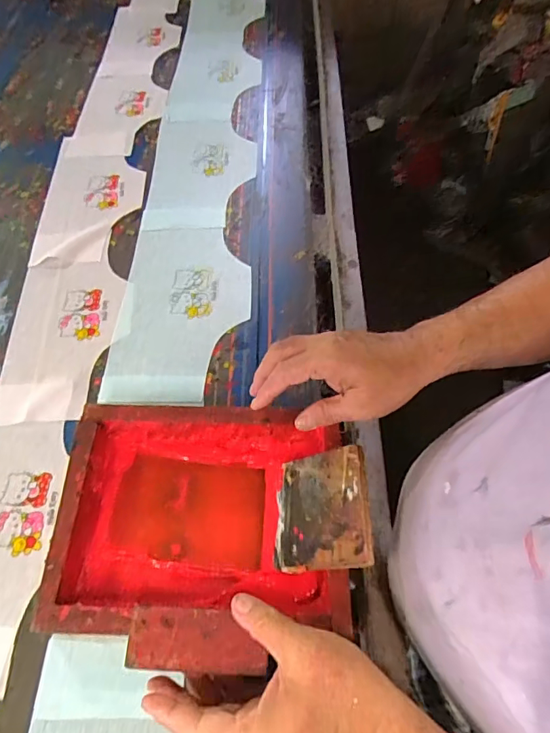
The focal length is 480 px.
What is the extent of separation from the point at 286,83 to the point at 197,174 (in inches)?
12.77

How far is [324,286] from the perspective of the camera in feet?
2.253

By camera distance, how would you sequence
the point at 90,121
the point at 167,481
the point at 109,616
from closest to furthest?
the point at 109,616 < the point at 167,481 < the point at 90,121

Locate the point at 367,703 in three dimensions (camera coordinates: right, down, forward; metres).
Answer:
(0.060, 0.221, 0.324)

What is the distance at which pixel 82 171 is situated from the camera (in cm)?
75.4

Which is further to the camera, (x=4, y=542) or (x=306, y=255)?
(x=306, y=255)

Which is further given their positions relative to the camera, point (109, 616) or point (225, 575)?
point (225, 575)

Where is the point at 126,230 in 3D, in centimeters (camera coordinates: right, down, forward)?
(-22.1, -20.2, 70.1)

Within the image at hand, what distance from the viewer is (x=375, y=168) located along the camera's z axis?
2271mm

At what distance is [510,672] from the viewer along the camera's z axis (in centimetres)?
29.2

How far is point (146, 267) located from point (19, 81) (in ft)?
1.744

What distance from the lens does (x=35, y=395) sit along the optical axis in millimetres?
554

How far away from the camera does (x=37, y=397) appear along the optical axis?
552 millimetres

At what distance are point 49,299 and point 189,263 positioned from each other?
0.192 meters

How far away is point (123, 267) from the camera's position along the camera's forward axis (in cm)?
66.1

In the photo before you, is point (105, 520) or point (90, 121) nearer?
point (105, 520)

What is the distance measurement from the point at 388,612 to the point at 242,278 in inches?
16.91

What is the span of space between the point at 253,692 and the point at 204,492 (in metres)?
0.186

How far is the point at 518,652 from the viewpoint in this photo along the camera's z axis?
290 mm

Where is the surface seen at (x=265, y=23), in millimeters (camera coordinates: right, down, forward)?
(-22, -765, 1054)

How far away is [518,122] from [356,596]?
1.783 meters

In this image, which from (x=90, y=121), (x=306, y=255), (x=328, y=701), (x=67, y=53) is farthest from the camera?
(x=67, y=53)

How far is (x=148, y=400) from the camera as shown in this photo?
556 millimetres
